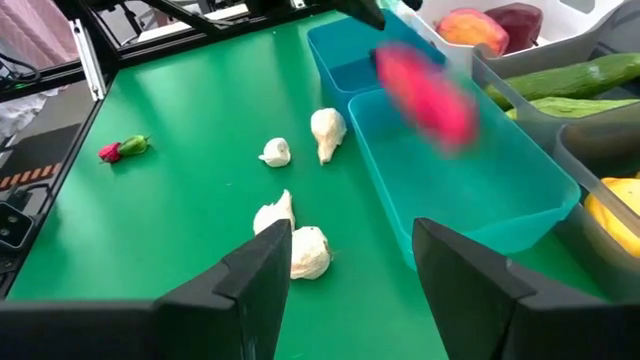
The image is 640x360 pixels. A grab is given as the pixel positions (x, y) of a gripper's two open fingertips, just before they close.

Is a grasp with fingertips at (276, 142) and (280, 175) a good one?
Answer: Yes

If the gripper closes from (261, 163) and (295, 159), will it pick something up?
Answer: Yes

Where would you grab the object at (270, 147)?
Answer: [[258, 161], [299, 154]]

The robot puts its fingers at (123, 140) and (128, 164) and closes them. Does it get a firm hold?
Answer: Yes

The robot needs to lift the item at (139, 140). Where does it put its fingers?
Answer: [[96, 166], [155, 138]]

